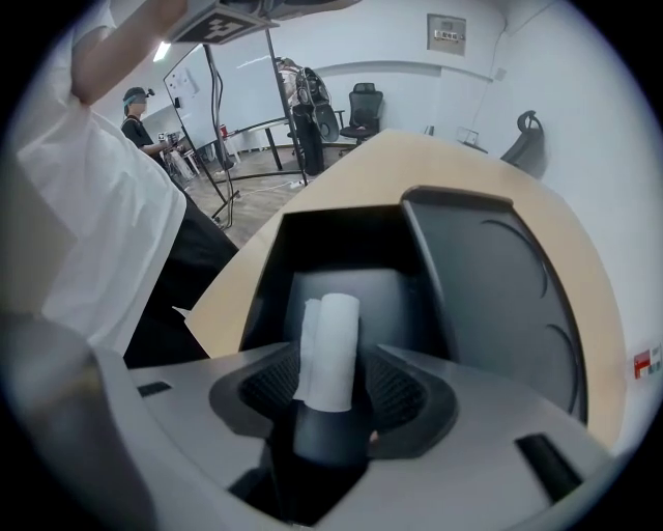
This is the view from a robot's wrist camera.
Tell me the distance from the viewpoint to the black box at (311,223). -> 0.175m
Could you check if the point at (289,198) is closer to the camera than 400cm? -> yes
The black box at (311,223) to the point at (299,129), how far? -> 2.180m
